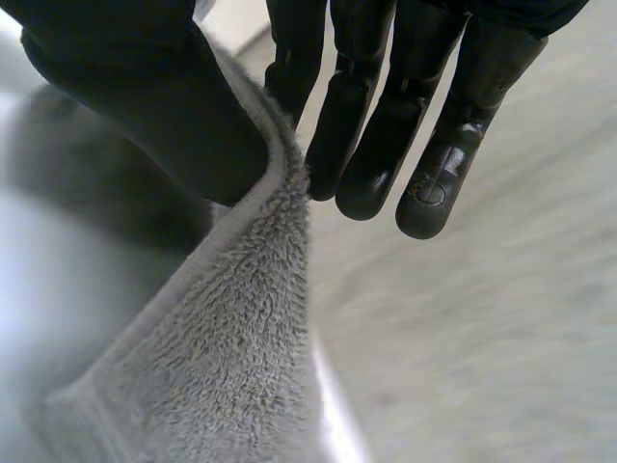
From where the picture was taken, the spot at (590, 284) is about 0.503 meters away.
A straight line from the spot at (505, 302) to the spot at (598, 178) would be 0.213 meters long.
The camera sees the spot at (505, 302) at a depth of 0.542 meters.
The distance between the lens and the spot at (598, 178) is 0.524 meters.
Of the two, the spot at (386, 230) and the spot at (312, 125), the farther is the spot at (312, 125).
